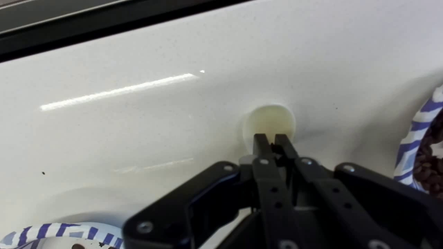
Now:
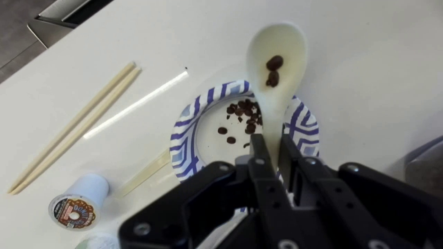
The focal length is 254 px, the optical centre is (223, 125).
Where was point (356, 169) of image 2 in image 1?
on the gripper
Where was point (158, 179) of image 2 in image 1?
out of view
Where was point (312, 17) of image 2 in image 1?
hidden
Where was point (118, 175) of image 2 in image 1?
out of view
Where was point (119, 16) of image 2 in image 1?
out of view
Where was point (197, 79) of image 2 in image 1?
[56, 187]
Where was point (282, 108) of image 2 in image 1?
out of view
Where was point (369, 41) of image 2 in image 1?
hidden
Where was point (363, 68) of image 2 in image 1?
hidden
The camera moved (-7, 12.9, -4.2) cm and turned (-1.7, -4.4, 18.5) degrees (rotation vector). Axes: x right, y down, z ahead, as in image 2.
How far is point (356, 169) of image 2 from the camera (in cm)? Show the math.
In image 1: it moves with the camera, so can't triangulate
Depth by eye ≈ 11.8 cm
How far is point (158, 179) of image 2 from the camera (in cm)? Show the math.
In image 1: out of view, so can't triangulate
Depth by eye ≈ 30.2 cm
